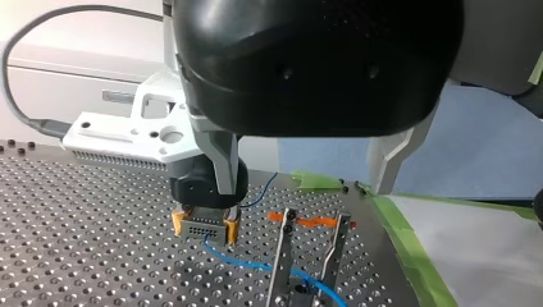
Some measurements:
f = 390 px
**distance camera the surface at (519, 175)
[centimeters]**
It's 76.7 cm away.

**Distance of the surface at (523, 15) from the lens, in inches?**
About 37.9 in.

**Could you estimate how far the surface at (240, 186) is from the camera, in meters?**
0.355 m from the camera.

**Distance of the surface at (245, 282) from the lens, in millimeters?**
Roughly 382 mm from the viewpoint.

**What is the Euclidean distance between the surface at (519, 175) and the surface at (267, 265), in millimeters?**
Close to 614 mm.

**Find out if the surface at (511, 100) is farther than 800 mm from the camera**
Yep

